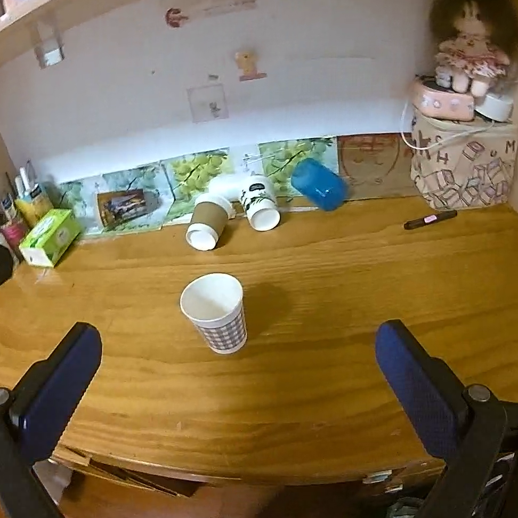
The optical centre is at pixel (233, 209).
The camera defines the axes x right, y down, z forward. What's the position of the grey-and-white checked paper cup relative to it in cm? Answer: (-3.2, 8.6, 38.4)
